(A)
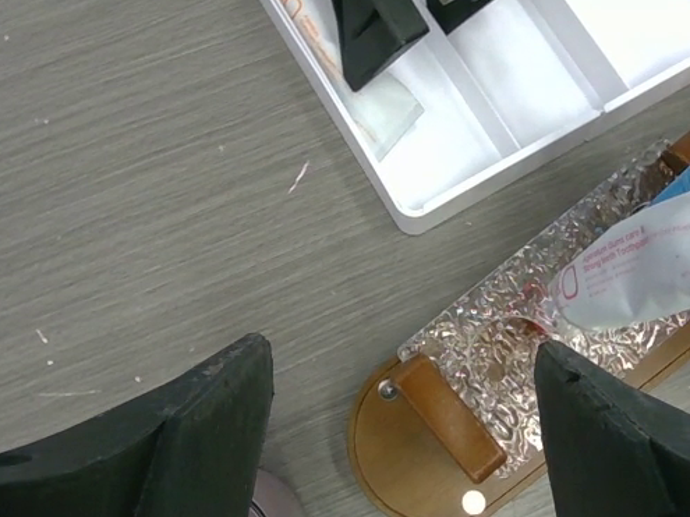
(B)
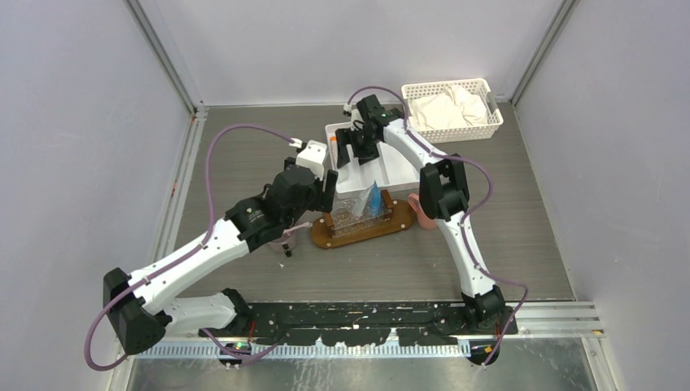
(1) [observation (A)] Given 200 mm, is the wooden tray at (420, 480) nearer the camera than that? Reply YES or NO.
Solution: NO
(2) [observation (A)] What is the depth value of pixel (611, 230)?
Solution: 235 mm
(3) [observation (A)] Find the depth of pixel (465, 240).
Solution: 378 mm
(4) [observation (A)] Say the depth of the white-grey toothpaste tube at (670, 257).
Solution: 194 mm
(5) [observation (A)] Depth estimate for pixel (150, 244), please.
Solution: 398 mm
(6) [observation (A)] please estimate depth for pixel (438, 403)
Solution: 253 mm
